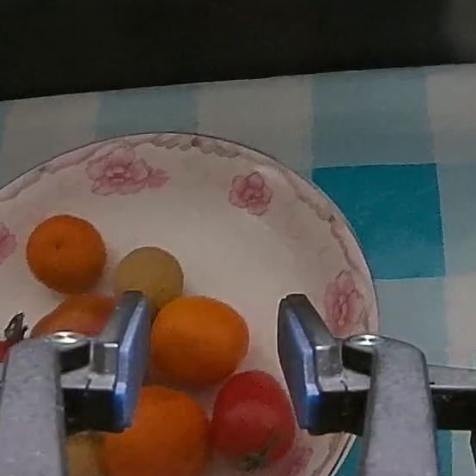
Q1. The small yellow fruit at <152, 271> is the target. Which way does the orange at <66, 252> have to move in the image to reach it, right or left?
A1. Right.

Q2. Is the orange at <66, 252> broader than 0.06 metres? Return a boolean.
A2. False

